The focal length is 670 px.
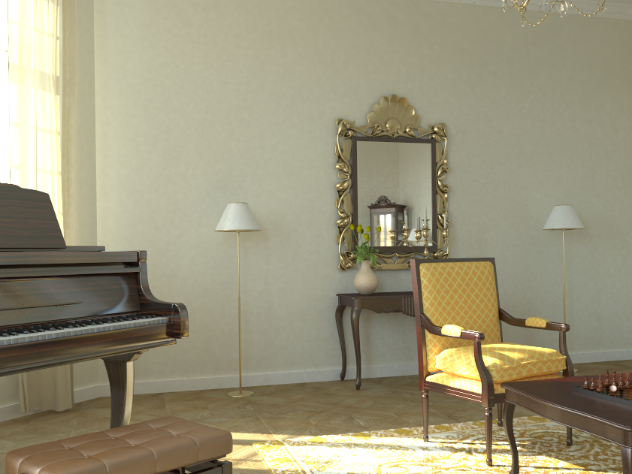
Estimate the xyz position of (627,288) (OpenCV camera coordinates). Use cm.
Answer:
(319, 53, 675)

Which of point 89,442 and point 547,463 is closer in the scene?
point 89,442

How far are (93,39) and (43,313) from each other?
3458mm

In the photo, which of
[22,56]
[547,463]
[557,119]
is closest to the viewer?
[547,463]

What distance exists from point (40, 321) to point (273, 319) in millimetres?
3239

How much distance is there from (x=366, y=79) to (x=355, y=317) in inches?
86.4

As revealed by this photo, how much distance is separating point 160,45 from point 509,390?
4063mm

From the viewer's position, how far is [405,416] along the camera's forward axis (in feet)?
14.9

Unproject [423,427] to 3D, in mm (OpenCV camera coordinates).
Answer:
(636, 1129, 3904)

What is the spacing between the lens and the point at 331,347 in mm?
5921

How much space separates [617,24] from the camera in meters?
6.81

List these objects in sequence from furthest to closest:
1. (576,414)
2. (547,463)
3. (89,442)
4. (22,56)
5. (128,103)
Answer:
(128,103), (22,56), (547,463), (576,414), (89,442)

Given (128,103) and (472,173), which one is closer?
(128,103)

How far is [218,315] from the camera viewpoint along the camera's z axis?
5.67 m

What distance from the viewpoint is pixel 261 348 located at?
227 inches

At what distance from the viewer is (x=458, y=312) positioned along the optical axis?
401cm

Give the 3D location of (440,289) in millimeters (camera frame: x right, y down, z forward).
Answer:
(748, 315, 3973)

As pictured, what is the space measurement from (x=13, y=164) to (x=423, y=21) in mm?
3791

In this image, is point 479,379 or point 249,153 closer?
point 479,379

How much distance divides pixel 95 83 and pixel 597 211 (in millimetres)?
4891

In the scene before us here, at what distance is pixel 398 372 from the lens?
238 inches

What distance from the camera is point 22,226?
273cm

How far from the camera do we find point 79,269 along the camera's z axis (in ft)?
9.53
